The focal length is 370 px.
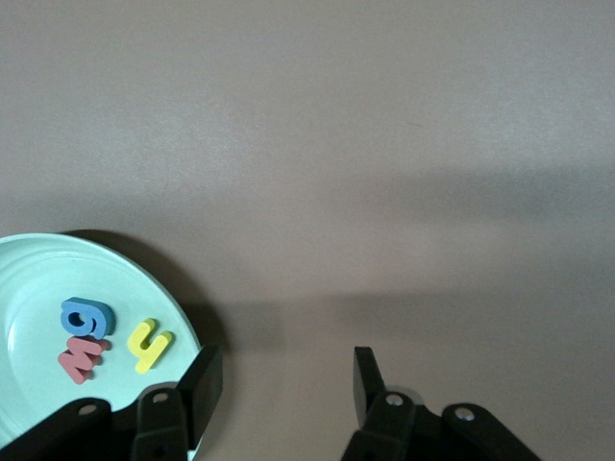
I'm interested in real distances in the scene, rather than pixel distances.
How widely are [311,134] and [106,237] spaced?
0.15 m

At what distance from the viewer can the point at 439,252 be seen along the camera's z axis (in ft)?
0.76

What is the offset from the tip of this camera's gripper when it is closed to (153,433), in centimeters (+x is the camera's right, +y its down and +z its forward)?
(-3.2, -0.9, -6.5)

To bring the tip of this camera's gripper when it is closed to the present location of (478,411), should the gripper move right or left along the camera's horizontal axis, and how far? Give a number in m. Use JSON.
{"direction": "right", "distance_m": 0.058}

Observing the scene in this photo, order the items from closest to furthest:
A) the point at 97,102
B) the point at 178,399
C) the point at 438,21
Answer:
the point at 178,399 → the point at 438,21 → the point at 97,102

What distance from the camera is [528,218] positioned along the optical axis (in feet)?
0.74

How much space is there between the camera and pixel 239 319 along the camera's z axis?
251 mm

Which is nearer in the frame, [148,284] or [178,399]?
[178,399]

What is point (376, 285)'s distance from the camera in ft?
0.79

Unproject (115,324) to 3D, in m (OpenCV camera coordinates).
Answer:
(-0.135, 0.062, 0.256)

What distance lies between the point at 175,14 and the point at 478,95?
0.612ft

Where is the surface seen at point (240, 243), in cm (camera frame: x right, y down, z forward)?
(-4.5, 0.6, 24.2)

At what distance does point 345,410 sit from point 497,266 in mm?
140

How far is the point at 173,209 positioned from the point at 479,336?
8.46 inches

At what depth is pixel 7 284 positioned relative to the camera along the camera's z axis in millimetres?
256

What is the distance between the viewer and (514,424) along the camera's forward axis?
0.25 meters

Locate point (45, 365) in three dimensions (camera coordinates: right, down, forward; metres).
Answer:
(-0.192, 0.095, 0.268)

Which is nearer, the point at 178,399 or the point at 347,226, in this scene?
the point at 178,399

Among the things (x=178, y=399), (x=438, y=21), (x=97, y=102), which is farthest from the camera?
(x=97, y=102)

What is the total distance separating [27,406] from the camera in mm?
275

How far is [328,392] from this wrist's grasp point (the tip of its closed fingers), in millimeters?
104

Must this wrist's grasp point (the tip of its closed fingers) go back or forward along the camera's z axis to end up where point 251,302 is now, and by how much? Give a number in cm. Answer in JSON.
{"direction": "forward", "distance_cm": 8.4}

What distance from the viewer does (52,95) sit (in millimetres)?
237

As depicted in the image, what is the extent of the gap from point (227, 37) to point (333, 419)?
0.26 metres

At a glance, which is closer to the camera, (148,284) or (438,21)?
(438,21)

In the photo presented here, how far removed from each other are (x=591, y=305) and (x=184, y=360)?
0.876 ft

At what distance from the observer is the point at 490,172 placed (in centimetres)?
22.3
